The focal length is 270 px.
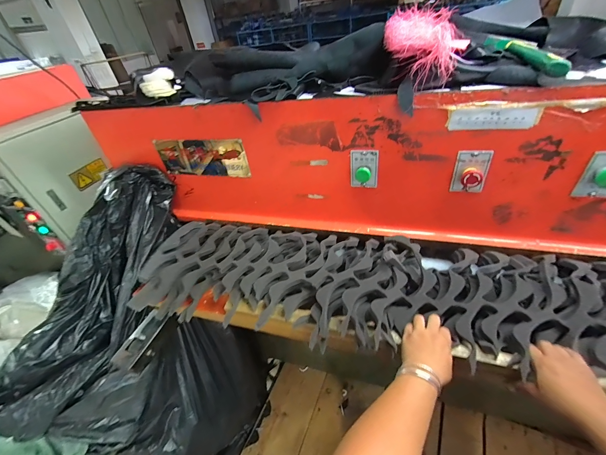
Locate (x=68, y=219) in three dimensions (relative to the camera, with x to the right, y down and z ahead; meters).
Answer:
(-0.929, -0.032, 1.072)

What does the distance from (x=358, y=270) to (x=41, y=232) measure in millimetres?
1236

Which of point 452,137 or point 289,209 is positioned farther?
point 289,209

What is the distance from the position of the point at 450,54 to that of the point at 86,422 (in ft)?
4.217

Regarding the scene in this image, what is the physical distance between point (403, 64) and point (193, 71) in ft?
1.759

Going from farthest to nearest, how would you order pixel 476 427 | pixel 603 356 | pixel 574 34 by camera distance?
1. pixel 476 427
2. pixel 574 34
3. pixel 603 356

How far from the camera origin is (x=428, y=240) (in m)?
0.659

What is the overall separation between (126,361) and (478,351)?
75.7cm

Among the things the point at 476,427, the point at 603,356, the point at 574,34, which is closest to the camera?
the point at 603,356

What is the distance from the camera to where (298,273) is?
61.8 centimetres

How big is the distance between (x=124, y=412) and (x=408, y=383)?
2.850 ft

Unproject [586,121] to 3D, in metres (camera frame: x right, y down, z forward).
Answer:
(0.437, -0.162, 0.418)

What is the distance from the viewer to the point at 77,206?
1100 millimetres

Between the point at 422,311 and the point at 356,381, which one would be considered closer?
the point at 422,311

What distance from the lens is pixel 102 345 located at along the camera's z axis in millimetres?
903

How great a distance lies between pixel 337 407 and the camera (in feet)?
4.089

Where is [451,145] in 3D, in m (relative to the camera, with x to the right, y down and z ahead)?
(0.280, -0.154, 0.512)

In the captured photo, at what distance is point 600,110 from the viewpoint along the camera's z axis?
405mm

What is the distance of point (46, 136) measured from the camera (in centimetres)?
96.8

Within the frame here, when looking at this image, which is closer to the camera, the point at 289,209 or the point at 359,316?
the point at 359,316

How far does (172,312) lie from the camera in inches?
26.27

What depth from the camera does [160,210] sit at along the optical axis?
784mm

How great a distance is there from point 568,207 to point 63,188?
5.108 feet
